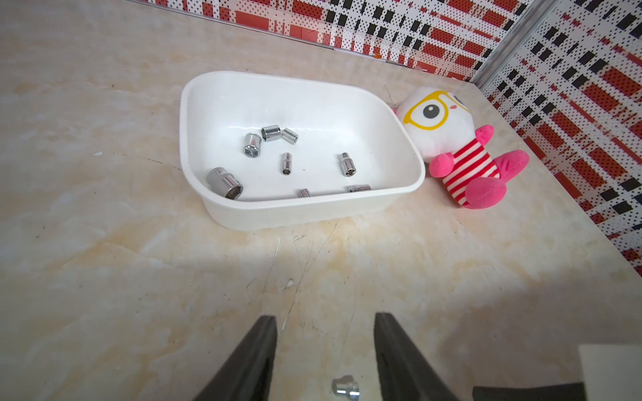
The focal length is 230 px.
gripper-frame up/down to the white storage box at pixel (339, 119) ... Up: 36mm
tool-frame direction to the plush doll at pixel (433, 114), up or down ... Up
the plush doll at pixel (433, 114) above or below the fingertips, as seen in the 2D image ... Above
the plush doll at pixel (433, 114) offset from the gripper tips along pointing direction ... 271mm
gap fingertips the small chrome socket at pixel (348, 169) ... 221mm
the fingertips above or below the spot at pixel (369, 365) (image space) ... Above
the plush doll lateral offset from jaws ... Right: 155mm
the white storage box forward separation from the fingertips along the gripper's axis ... 281mm
